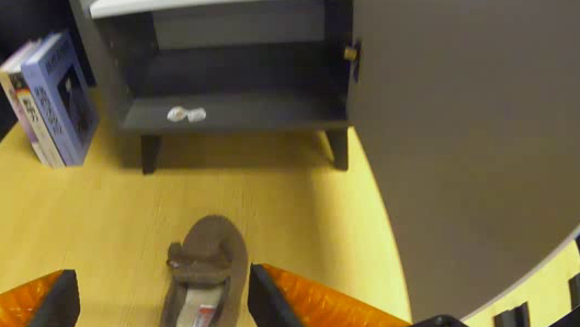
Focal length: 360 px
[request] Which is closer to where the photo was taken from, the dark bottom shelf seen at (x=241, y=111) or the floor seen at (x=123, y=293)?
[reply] the floor
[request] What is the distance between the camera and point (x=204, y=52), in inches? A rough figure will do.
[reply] 27 in
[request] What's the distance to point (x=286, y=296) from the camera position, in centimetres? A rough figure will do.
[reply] 12 cm
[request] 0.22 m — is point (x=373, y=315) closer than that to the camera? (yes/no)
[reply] yes
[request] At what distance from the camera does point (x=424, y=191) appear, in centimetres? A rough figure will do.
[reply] 30 cm
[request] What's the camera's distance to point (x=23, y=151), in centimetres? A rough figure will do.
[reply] 63 cm
